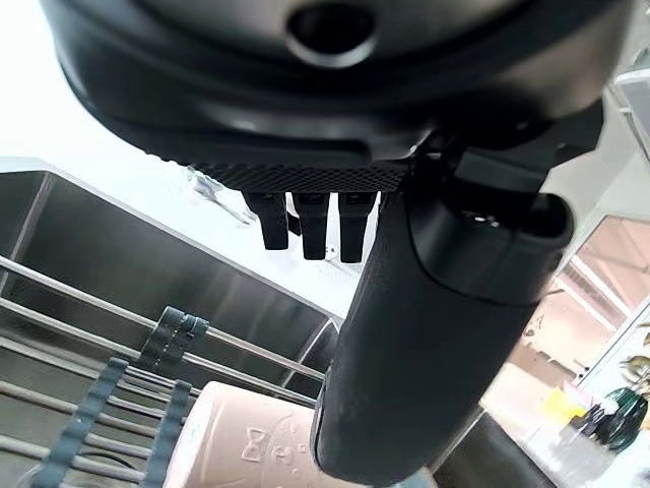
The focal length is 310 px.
What margin of depth does the spot at 300,194 have over the spot at 395,183? Reply in plain English. 3.8 cm.
Report the depth value at the spot at 353,405. Reply in plain English. About 8.2 cm.
How much farther from the viewer is the spot at 228,177 than the spot at 112,58? Reply in plain English. About 3.7 cm further away.
How far back from the lens is the spot at 382,408? Reply in plain English. The depth is 7.7 cm.
Estimate the camera's range to the spot at 321,200. Reply in plain English. About 12.9 cm.
Distance from the spot at 382,408 to the spot at 300,194? Reply in plain English. approx 7.8 cm
What's the straight distance from the spot at 353,405 over to the spot at 228,177? Reply in plain English. Looks like 6.8 cm.
What is the Euclidean distance between the spot at 395,183 and the spot at 112,58? Reply in plain English. 6.0 cm or so.
